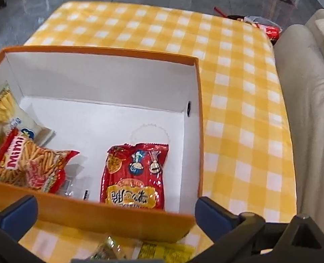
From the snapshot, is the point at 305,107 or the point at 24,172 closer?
the point at 24,172

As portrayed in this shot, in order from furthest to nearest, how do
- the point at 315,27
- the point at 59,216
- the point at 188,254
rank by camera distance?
the point at 315,27 > the point at 188,254 > the point at 59,216

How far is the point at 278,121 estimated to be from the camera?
421 mm

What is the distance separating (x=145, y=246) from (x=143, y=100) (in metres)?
0.217

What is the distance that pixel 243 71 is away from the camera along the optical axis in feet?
1.607

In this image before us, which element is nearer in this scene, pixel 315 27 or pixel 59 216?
pixel 59 216

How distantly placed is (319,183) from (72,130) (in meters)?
0.493

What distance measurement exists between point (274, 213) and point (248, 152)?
103mm

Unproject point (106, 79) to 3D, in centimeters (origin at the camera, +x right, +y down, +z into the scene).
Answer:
(-8.0, -7.7, 35.7)

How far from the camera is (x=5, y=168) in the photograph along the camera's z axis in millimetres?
248

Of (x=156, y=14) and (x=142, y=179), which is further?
(x=156, y=14)

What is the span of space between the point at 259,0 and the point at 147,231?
2096mm

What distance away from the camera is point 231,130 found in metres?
0.396

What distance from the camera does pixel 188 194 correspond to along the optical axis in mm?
262

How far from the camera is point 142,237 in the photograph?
0.874ft

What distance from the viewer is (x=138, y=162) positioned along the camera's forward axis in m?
0.315

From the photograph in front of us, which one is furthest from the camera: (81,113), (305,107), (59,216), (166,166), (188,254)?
(305,107)

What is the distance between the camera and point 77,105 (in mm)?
393

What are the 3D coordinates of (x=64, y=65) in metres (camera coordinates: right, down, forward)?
(-0.139, -0.098, 0.337)

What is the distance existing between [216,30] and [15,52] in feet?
1.486

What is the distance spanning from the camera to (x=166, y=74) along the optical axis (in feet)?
1.120

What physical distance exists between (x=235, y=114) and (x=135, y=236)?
0.261 meters

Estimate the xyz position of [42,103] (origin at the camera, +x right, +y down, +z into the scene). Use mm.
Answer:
(-201, -49, 389)
